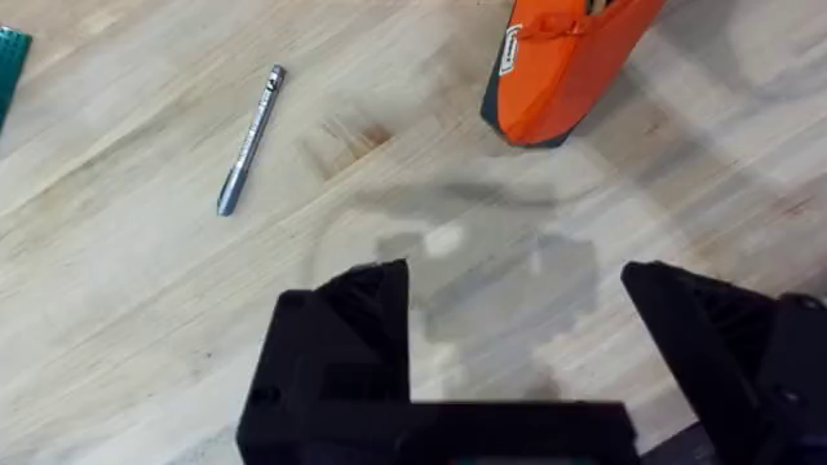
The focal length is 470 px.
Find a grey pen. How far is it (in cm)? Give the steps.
Position in the image: (248, 140)
Edges: (221, 214), (281, 66)
Span in the image = √((281 - 221)² + (214 - 66)²) = 160 px
Real span ≈ 14.3 cm
Depth = focal length · real span / span in the image = 470 · 14.3 / 160 = 42.0 cm
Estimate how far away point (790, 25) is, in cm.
40.4
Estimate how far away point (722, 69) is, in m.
0.408
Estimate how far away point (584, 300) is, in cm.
41.7
